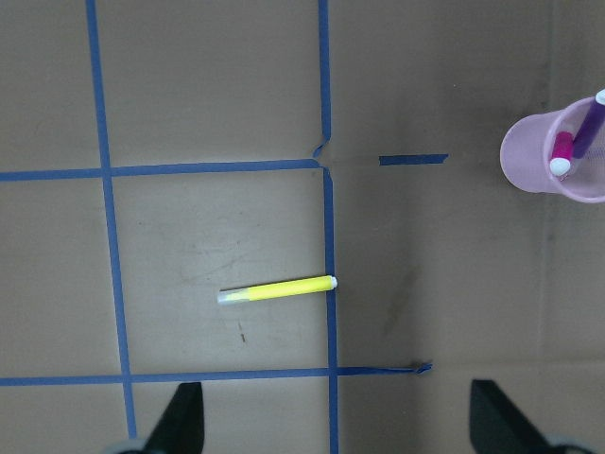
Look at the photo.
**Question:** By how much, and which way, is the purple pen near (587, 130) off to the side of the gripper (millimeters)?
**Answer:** Right 238 millimeters.

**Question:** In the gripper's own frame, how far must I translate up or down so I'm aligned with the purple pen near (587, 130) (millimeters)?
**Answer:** Up 121 millimeters.

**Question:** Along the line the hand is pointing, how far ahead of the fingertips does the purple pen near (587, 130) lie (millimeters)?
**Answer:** 238 millimeters.

